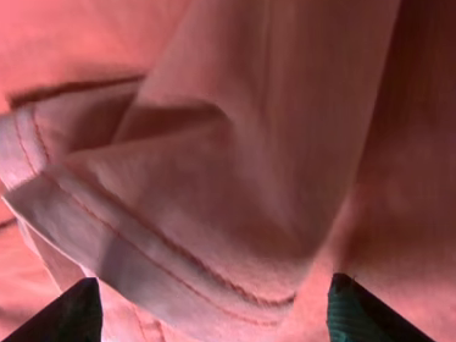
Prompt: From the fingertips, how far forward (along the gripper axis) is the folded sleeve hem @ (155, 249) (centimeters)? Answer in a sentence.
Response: The fingertips would come level with the folded sleeve hem @ (155, 249) after a forward move of 0.9 centimeters.

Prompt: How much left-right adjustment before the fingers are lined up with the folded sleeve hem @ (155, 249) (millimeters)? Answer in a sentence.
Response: The TCP must translate sideways to align with the folded sleeve hem @ (155, 249), by 14 millimeters left.

